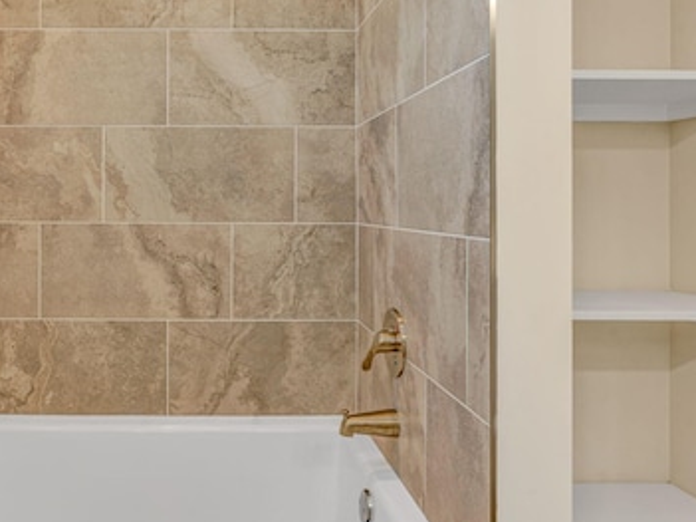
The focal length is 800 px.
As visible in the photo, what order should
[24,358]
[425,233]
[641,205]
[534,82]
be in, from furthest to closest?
1. [24,358]
2. [641,205]
3. [425,233]
4. [534,82]

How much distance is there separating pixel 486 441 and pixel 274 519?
1.03 meters

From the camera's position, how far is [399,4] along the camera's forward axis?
1621 millimetres

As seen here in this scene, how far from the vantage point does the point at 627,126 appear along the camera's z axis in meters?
1.73

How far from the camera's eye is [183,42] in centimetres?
206

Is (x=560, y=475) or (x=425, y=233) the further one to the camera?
(x=425, y=233)

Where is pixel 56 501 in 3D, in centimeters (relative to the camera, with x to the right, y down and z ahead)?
(-73, 60, 199)

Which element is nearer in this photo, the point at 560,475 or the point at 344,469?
the point at 560,475

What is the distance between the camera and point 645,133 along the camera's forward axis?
1737mm

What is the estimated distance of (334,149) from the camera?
2140 mm

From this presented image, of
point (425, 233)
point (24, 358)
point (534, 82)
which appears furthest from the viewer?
point (24, 358)

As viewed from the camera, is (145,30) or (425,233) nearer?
(425,233)

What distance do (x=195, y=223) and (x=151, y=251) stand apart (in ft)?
0.45

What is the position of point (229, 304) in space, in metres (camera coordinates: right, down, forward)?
(-0.32, 0.12, 2.12)

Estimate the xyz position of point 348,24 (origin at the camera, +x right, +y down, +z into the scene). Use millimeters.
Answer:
(-1, -629, 2120)

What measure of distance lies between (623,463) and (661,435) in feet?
0.32

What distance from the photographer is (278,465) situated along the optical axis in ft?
6.78

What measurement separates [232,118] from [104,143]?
345mm

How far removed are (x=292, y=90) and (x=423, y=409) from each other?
1.00 m

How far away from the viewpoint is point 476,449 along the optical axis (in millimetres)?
1197

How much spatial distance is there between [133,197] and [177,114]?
9.7 inches

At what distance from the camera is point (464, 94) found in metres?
1.22

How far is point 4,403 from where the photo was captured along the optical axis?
81.6 inches
